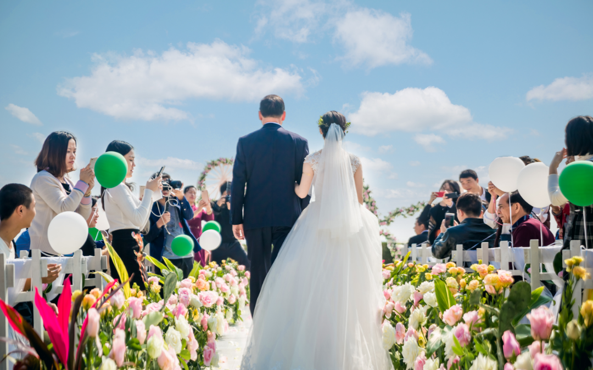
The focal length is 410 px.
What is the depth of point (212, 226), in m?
6.36
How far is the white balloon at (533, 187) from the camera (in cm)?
325.3
